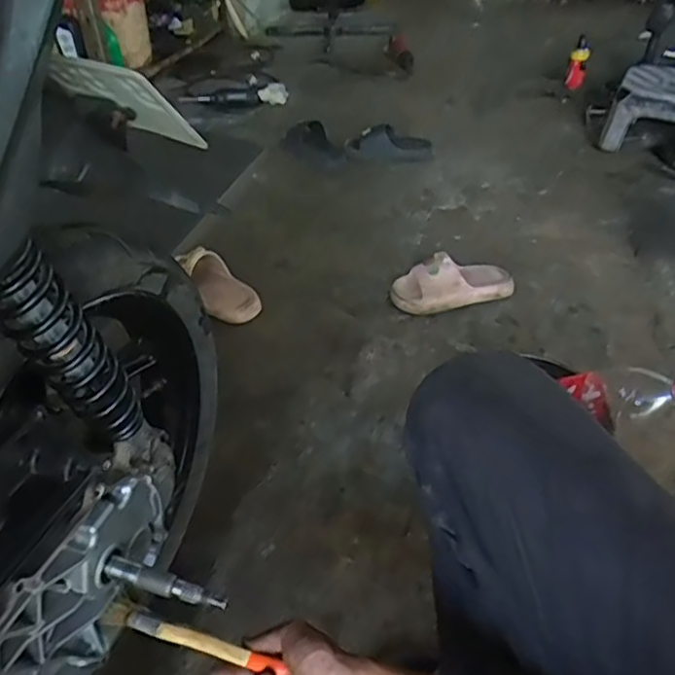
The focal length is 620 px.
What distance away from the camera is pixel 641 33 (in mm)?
2102

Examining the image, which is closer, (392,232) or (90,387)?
(90,387)

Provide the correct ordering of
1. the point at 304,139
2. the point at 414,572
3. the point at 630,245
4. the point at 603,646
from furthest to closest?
the point at 304,139
the point at 630,245
the point at 414,572
the point at 603,646

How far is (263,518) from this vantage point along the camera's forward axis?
876mm

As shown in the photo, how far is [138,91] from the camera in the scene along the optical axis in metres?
0.440

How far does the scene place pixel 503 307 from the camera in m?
1.205

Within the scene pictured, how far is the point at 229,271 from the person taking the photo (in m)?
1.266

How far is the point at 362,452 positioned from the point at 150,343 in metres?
0.395

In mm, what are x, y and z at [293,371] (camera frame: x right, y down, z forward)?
(-79, 60, 1101)

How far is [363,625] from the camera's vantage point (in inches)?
30.02

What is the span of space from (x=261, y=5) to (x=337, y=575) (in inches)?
93.26

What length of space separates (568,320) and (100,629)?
0.974 m

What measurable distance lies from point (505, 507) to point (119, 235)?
422 mm

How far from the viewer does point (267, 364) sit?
1106mm

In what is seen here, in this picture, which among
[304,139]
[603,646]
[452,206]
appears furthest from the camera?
[304,139]

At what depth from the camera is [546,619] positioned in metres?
0.405

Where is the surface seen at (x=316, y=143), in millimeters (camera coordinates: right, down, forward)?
(-55, -510, 1621)

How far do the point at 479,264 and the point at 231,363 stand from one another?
1.855 ft

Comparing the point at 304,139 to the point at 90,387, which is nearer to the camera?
the point at 90,387

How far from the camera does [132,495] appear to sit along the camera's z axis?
0.552 meters

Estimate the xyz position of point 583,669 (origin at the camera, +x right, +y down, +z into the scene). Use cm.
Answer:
(15.7, 21.3, 39.4)

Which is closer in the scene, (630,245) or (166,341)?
(166,341)

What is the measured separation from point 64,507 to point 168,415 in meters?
0.291
